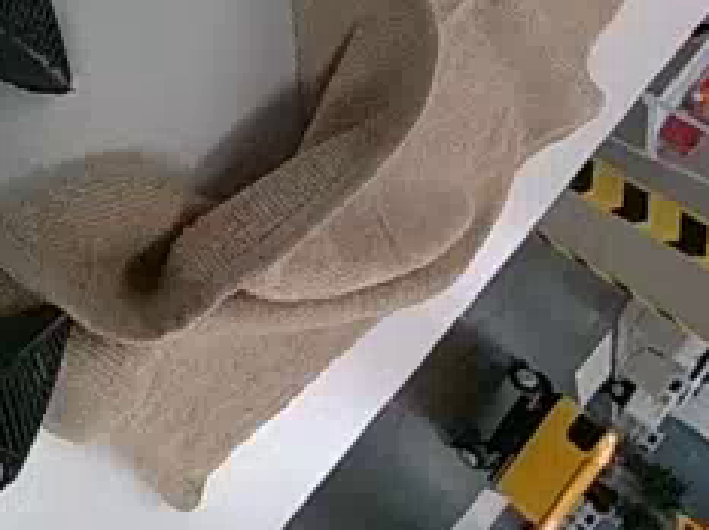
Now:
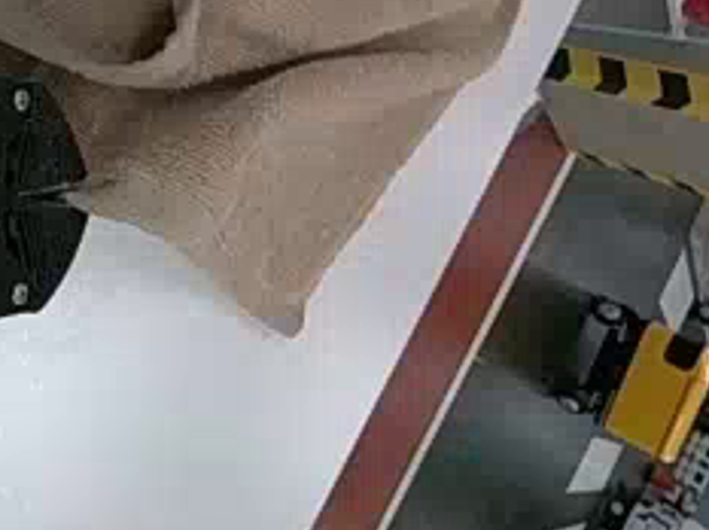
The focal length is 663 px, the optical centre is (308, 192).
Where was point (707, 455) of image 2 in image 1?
[586, 520]
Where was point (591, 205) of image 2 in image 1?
[534, 277]
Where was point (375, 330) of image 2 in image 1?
[274, 496]
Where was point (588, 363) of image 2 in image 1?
[495, 423]
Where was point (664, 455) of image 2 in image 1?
[544, 526]
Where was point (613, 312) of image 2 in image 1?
[529, 379]
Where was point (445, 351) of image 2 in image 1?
hidden
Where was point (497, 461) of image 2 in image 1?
[387, 498]
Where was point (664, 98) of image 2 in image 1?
[624, 209]
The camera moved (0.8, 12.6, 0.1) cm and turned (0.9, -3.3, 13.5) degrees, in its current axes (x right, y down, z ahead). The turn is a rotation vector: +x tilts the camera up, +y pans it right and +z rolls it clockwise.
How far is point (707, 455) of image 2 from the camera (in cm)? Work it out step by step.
Same point in image 1: (586, 520)
Lens distortion: small
Without the rotation = (586, 520) rotated by (-0.9, 3.3, -13.5) degrees = (708, 461)
Parallax in y = 461 - 455 = 6 px, too small to triangulate
Depth: about 1095.5 cm
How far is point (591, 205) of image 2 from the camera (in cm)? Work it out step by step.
Same point in image 1: (534, 277)
Lens distortion: small
Without the rotation = (534, 277) rotated by (-0.9, 3.3, -13.5) degrees = (593, 229)
Parallax in y = 229 - 205 = 24 px
Pixels from centre = 229 - 192 = 37 px
Depth = (focal length * move down - pixels from centre * move ahead) / parallax = (663 * 12.6 - 37 * 0.1) / 24 = (8353.8 - 3.7) / 24 = 8350.1 / 24 = 347.9 cm
